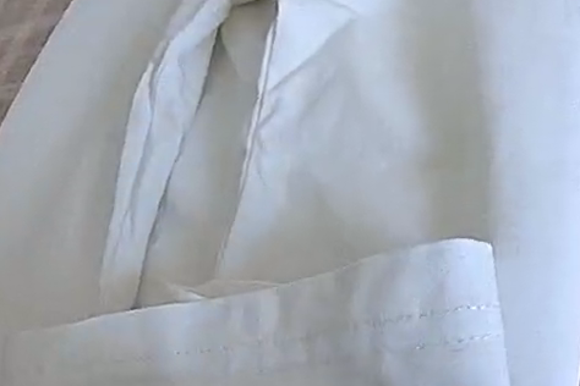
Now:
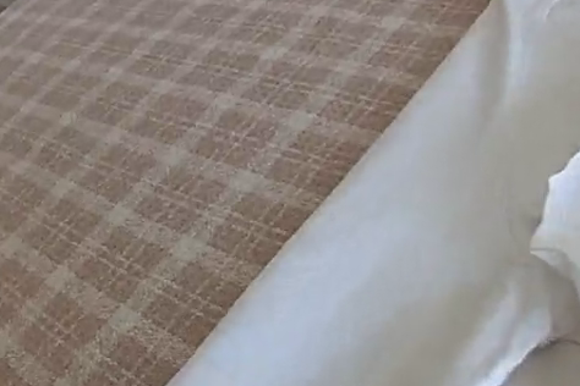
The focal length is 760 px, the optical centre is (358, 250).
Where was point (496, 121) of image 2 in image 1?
out of view
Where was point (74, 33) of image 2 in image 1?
out of view
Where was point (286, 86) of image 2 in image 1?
out of view
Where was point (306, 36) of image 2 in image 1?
out of view
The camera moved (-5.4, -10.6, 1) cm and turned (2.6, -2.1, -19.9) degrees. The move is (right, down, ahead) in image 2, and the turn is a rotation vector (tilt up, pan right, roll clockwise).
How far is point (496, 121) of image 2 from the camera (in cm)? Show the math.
Match in image 1: out of view, so can't triangulate
Depth by eye ≈ 29.5 cm
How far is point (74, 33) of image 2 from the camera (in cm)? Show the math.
Match in image 1: out of view, so can't triangulate
Depth by eye ≈ 47.1 cm
